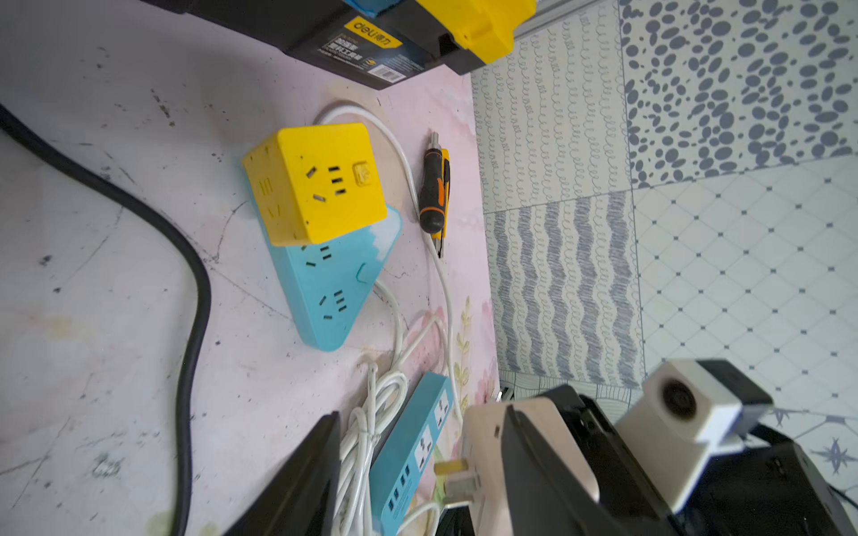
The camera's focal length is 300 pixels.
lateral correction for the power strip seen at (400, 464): Left.
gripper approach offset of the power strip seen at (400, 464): 0.118 m.
